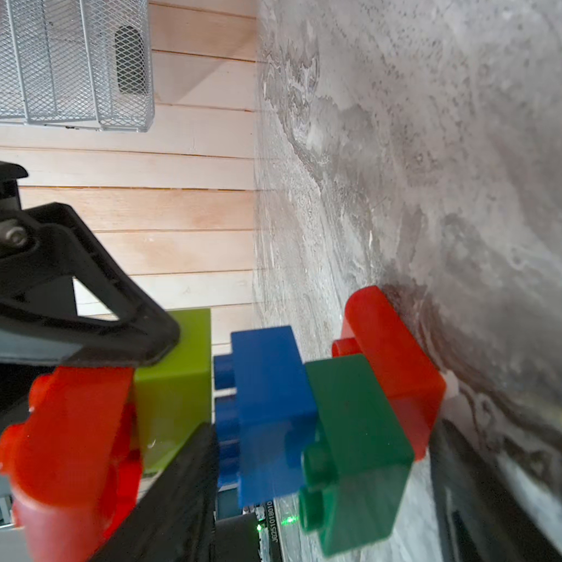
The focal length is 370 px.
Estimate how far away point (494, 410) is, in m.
0.085
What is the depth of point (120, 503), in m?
0.083
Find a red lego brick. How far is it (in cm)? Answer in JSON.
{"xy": [69, 459], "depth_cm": 7.3}
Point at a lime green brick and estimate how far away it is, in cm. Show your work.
Location: (171, 385)
Opposite edges: (134, 391), (211, 390)
Apparent size = √((211 − 134)² + (391 − 390)²) = 77 px
Actual size ≈ 1.8 cm
Distance from the camera = focal length × actual size / apparent size = 370 × 1.8 / 77 = 8.6 cm
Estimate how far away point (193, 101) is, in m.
0.529
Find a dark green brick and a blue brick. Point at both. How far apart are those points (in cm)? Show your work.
Dark green brick: at (358, 459), depth ≈ 7.9 cm
Blue brick: at (274, 404), depth ≈ 8.8 cm
Gap in the image plane ≈ 2.1 cm
Depth gap = 8.8 − 7.9 = 0.9 cm
Distance = √(gap in the image plane² + depth gap²) = √(2.1² + 0.9²) = 2.3 cm
